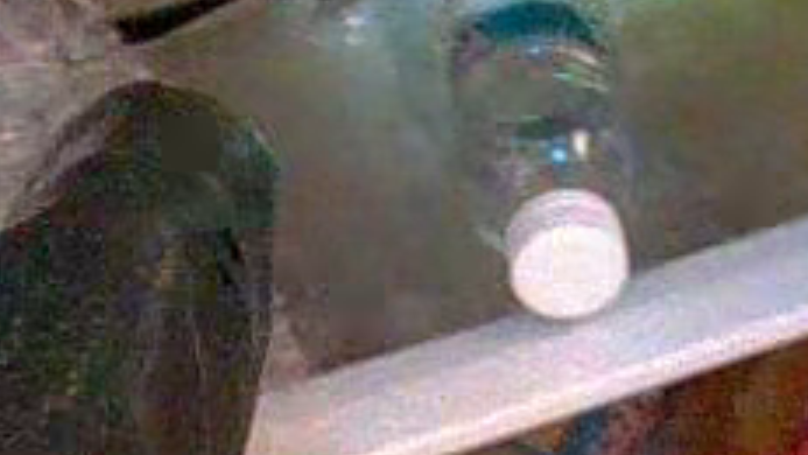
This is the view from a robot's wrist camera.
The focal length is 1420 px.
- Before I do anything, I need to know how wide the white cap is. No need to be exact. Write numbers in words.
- three centimetres
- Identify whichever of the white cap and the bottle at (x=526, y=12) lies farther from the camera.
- the bottle
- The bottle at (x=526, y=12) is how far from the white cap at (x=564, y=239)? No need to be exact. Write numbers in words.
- ten centimetres
